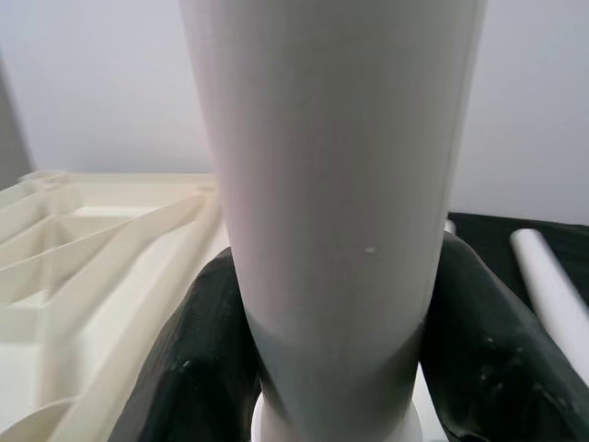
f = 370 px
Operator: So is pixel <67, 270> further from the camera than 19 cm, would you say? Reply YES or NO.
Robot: YES
